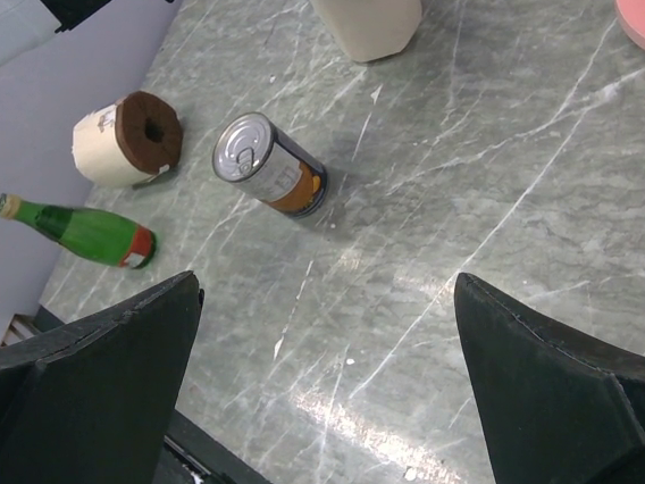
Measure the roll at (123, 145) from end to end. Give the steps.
Physical size ≈ 15.5 cm
Opposite edges: (78, 168), (177, 118)
Size in the image = √((177 − 78)² + (168 − 118)²) = 111 px
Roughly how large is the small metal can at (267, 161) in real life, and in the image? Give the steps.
Physical size ≈ 12.4 cm
Opposite edges: (221, 135), (325, 193)
Size in the image = √((325 − 221)² + (193 − 135)²) = 119 px
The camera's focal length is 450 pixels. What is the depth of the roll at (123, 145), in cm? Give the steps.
Depth = focal length × physical size / size in the image = 450 × 15.5 / 111 = 62.8 cm
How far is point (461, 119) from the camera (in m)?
0.44
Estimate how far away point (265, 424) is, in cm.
44.3
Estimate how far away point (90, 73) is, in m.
0.75
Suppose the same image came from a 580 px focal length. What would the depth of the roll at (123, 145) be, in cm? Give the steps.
Depth = focal length × physical size / size in the image = 580 × 15.5 / 111 = 81.0 cm
